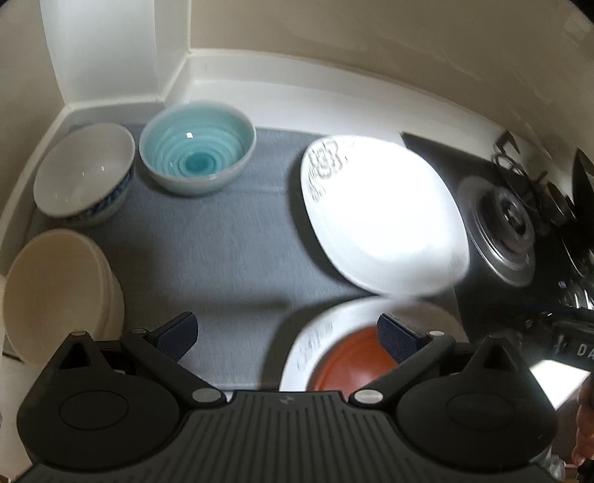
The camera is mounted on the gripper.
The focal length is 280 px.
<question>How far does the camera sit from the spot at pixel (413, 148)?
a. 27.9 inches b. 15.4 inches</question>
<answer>b</answer>
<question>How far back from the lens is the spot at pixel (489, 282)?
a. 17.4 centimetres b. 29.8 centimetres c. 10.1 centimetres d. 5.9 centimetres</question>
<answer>b</answer>
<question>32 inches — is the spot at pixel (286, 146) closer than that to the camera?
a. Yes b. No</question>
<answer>a</answer>
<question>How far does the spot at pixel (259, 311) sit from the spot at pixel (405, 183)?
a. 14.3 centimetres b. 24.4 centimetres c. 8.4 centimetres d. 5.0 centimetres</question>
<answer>b</answer>
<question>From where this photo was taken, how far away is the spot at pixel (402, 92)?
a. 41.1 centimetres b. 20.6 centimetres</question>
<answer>a</answer>
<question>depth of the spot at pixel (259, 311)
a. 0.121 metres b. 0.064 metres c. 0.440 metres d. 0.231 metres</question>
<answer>d</answer>
